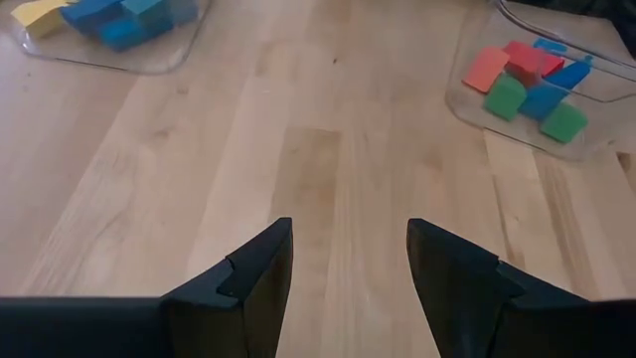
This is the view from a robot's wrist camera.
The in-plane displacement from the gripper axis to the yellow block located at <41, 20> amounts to 26.0 cm to the left and 9.4 cm up.
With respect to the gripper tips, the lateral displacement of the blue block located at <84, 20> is 22.0 cm to the left.
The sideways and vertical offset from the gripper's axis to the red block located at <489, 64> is 16.5 cm to the right and 5.8 cm up.
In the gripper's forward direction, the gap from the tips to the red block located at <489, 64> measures 26.1 cm.
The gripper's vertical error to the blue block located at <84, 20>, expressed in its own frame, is 9.4 cm up.
